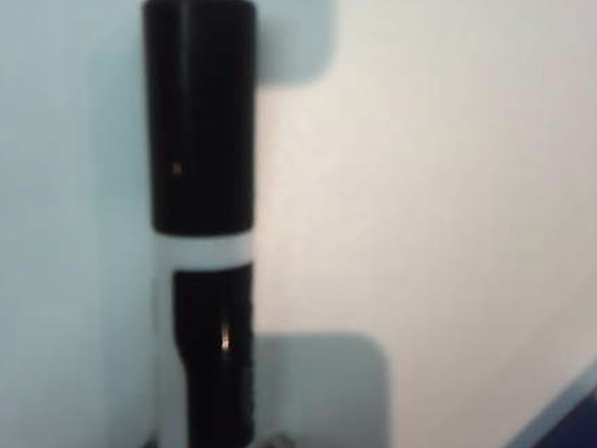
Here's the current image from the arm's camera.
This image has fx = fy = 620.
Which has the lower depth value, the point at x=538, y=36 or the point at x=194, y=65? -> the point at x=194, y=65
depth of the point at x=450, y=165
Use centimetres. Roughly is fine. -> 10 centimeters
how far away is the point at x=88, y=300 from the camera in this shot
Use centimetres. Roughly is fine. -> 10 centimeters
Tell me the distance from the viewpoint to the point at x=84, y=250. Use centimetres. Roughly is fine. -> 9 centimeters
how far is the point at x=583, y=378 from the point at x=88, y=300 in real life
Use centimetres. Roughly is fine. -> 8 centimeters
